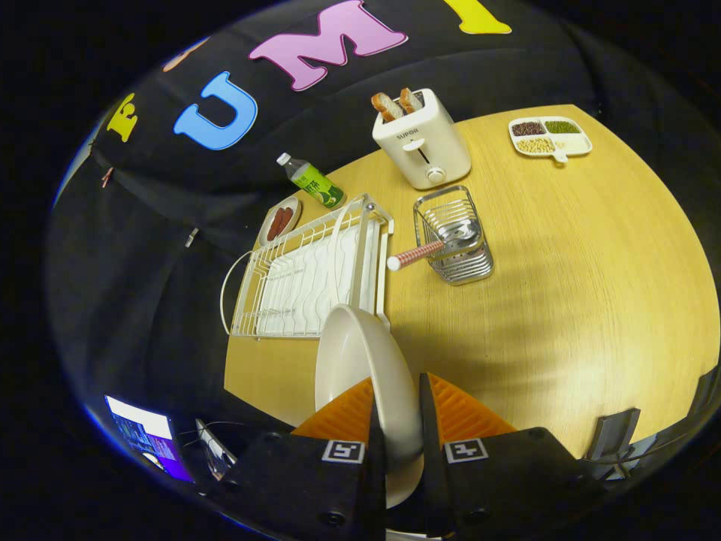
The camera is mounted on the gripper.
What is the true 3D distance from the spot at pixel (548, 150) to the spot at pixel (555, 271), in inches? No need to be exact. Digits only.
10
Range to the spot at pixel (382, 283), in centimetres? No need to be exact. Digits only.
39
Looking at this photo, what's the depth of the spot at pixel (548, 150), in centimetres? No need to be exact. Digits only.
28
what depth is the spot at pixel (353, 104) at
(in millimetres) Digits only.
530
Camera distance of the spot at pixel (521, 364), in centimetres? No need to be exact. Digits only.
21
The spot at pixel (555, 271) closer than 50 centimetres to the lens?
Yes
